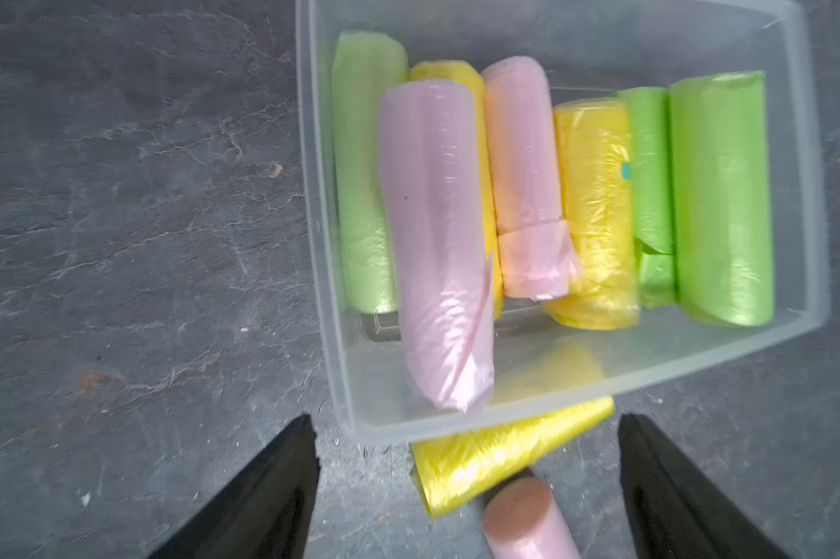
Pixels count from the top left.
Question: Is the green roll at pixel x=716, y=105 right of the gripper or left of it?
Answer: right

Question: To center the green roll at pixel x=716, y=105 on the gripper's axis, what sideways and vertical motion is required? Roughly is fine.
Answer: right by 15 centimetres and up by 5 centimetres

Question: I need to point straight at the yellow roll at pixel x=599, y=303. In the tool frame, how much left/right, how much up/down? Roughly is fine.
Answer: right by 8 centimetres and down by 6 centimetres

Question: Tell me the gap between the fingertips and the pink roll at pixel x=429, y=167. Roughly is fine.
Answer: about 11 centimetres

